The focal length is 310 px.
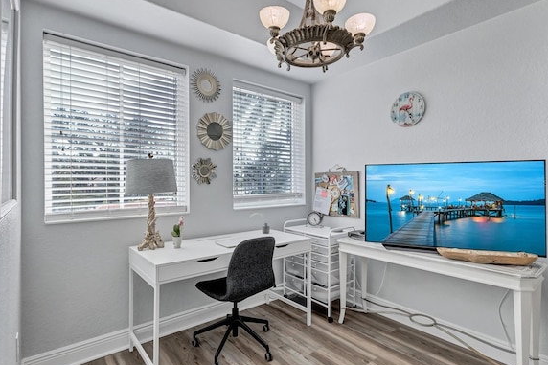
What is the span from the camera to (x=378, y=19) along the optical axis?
2513mm

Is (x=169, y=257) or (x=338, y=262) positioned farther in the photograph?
(x=338, y=262)

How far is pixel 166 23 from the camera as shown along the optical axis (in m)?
2.36

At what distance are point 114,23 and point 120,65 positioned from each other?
12.0 inches

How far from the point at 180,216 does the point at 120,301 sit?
0.81m

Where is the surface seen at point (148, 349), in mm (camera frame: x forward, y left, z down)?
(2418, 996, 1326)

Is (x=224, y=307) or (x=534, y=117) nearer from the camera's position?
(x=534, y=117)

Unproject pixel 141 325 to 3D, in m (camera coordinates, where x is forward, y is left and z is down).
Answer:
(2.50, 1.09, 1.18)

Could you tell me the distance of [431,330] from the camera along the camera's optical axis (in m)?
2.68

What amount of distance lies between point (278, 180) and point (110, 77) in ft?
6.51

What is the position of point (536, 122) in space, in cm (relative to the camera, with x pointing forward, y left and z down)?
(216, -185, -42)

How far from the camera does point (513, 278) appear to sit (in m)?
1.89

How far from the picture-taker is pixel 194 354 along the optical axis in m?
2.35

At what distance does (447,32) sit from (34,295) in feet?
12.1

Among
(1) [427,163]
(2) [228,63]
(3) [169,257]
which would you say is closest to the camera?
(3) [169,257]

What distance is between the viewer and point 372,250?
8.62 ft

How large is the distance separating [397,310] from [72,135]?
316cm

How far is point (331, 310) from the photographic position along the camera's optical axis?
3.12 metres

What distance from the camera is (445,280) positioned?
2.61 meters

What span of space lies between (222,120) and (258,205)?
0.99 metres

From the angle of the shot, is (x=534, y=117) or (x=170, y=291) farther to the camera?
(x=170, y=291)

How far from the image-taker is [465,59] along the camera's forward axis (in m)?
2.51

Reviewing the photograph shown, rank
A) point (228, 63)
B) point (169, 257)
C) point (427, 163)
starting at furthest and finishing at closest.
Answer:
1. point (228, 63)
2. point (427, 163)
3. point (169, 257)
